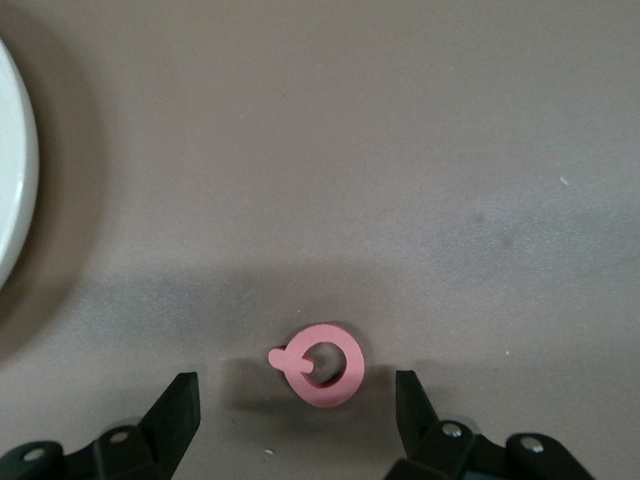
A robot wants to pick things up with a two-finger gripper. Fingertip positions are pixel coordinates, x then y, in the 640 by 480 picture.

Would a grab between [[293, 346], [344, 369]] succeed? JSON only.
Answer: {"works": false, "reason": "too_narrow"}

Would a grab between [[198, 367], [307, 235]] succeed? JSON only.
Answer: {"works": false, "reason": "misses"}

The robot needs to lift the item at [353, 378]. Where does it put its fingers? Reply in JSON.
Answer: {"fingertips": [[251, 332], [388, 383]]}

